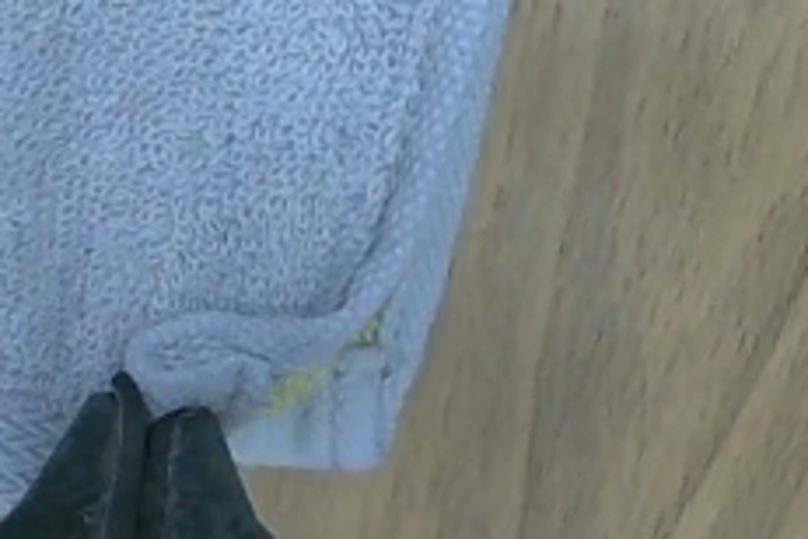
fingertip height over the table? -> The tips are 1.7 cm up.
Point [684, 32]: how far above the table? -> It's 0.0 cm up.
